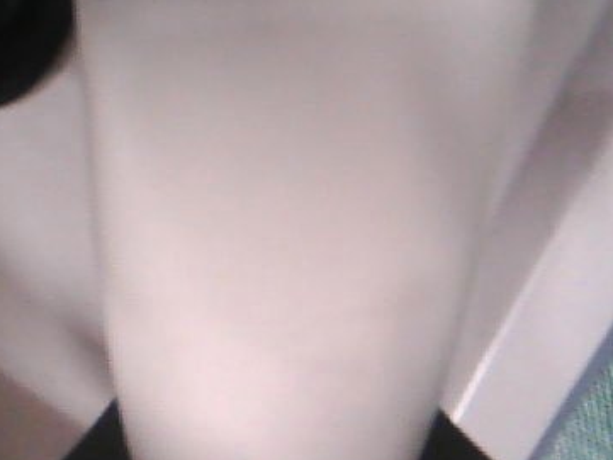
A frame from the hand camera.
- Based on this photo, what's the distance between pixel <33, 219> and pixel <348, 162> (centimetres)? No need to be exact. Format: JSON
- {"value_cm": 9}
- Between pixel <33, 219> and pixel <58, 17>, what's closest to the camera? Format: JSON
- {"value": "pixel <58, 17>"}
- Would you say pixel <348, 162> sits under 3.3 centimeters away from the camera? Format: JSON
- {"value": false}
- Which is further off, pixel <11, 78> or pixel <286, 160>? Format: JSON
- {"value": "pixel <11, 78>"}
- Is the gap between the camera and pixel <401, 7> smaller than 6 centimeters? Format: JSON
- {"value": false}
